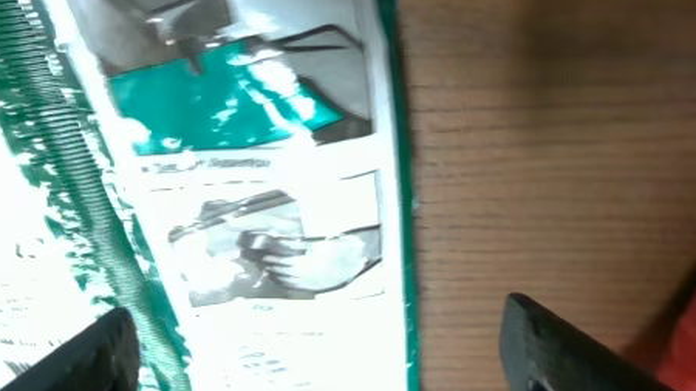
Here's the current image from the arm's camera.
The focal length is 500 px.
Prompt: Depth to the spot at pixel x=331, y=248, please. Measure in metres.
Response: 0.121 metres

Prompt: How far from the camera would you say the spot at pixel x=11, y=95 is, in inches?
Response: 3.6 inches

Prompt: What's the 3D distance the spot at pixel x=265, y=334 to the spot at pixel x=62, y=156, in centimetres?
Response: 7.0 centimetres

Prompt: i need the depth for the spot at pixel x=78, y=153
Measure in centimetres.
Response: 10.0 centimetres

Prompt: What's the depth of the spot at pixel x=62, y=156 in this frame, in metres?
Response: 0.100 metres

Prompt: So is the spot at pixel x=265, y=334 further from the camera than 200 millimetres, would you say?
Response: Nope

